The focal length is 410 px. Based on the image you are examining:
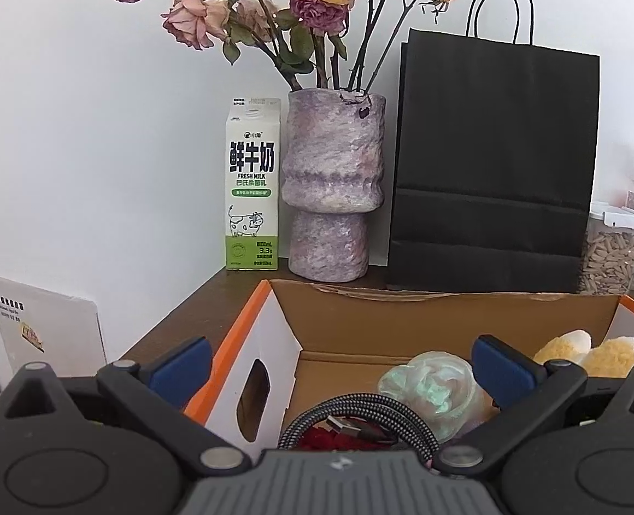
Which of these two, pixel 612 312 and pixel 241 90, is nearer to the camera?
pixel 612 312

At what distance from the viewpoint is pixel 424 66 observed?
436 mm

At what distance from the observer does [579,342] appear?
0.19 metres

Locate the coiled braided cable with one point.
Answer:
(363, 411)

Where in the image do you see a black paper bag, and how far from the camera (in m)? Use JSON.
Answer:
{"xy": [493, 167], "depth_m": 0.447}

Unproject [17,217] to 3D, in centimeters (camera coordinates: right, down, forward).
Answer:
(-69.2, -8.0, 75.1)

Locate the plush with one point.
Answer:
[586, 347]

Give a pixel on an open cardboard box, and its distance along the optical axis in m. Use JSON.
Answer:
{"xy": [286, 309], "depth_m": 0.332}

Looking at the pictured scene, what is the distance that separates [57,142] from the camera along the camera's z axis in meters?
0.68

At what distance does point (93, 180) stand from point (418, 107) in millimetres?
593

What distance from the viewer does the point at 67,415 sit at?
2.64 inches

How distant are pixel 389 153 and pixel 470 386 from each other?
37.9 cm

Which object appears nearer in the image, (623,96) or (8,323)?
(623,96)

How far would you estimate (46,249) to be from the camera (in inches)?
29.62

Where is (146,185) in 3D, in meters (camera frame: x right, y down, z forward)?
(-0.299, -0.122, 0.661)

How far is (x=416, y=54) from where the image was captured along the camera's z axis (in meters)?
0.43

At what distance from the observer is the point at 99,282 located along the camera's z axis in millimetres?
742

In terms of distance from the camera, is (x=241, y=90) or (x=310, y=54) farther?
(x=241, y=90)

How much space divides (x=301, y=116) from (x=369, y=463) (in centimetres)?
45.5

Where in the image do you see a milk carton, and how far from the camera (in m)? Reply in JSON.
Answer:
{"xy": [252, 183], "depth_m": 0.522}

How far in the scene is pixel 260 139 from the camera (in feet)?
1.66

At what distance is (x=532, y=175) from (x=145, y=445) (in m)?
0.49
